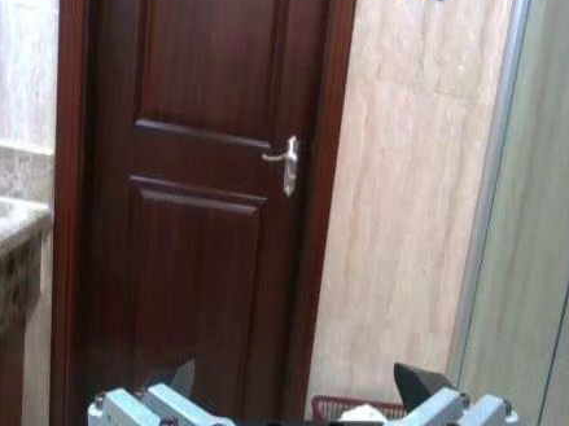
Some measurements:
Input: How far would I have to move to get from point (521, 61) to point (289, 373) in a straight line in feet? Number only.
Output: 3.4
Input: I want to know how far point (521, 61) is from the camera. [feet] Number only.
Output: 4.4
Input: How far into the scene is point (294, 121), counting from the camera in feet? Number only.
Output: 4.5
